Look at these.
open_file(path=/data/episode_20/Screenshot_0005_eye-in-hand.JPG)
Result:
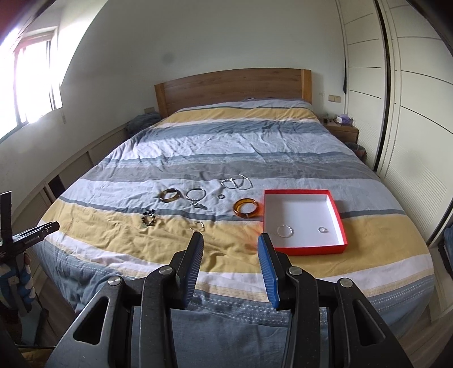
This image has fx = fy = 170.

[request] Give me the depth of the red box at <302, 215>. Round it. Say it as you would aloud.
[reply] eighteen inches
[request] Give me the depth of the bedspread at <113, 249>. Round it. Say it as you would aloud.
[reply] sixteen inches
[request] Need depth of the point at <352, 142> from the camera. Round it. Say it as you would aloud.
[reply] sixty inches
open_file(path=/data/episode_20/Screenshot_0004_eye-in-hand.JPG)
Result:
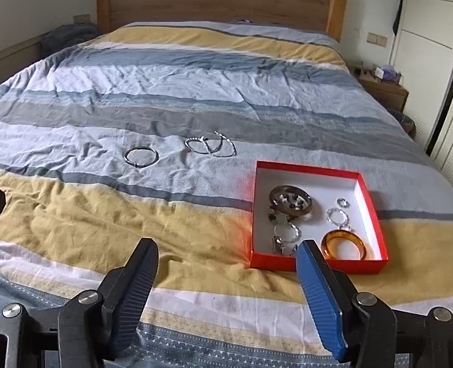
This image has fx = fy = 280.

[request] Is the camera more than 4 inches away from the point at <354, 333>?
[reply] nope
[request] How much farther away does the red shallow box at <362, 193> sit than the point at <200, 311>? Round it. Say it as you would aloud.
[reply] six inches
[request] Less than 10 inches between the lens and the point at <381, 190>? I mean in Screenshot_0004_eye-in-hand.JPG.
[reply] nope
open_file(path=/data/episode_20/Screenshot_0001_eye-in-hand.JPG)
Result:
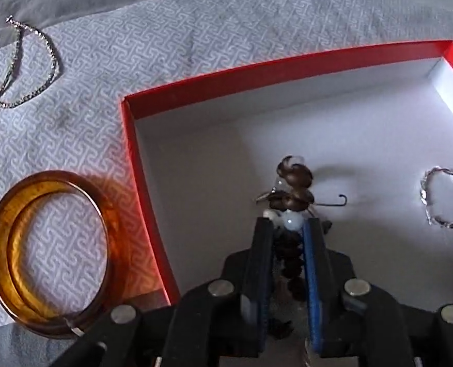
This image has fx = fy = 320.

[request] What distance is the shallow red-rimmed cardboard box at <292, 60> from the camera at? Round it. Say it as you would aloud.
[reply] five inches
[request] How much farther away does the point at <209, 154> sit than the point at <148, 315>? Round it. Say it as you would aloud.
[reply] three inches
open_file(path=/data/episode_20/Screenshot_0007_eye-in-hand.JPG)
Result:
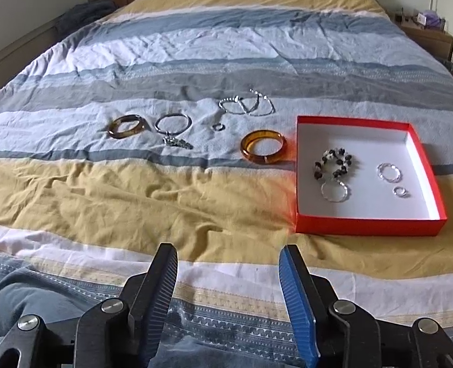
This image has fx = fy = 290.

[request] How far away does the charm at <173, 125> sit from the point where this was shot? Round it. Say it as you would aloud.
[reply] twenty-two inches
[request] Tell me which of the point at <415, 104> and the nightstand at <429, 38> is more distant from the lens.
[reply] the nightstand at <429, 38>
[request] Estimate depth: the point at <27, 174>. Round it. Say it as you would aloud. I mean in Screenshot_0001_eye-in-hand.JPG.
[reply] six inches
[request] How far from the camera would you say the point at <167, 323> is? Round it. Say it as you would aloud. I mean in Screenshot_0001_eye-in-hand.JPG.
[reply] three inches
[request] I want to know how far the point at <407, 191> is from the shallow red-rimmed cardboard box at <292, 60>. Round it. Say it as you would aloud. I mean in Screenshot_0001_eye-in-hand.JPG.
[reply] four inches
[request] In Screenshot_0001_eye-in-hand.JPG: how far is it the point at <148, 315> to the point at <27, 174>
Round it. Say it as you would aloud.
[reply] four inches
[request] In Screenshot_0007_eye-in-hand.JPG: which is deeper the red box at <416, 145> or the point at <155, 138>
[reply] the point at <155, 138>
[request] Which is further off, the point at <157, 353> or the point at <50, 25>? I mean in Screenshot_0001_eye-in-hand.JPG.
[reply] the point at <50, 25>
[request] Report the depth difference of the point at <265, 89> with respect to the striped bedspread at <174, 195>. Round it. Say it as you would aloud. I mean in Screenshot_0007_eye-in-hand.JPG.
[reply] seven inches
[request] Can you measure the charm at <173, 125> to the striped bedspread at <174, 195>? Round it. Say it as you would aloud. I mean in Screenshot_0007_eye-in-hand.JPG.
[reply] seven inches
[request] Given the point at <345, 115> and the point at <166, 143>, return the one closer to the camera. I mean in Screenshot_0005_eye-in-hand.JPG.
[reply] the point at <166, 143>
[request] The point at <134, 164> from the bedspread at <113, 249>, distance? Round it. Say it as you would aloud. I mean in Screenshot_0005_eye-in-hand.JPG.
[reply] twenty-five inches
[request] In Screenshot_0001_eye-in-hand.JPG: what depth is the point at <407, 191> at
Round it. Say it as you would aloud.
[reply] six inches
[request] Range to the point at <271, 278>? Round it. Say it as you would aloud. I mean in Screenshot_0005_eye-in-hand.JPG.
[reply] three inches
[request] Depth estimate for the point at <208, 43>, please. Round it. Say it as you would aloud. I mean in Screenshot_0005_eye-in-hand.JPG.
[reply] fifty-seven inches
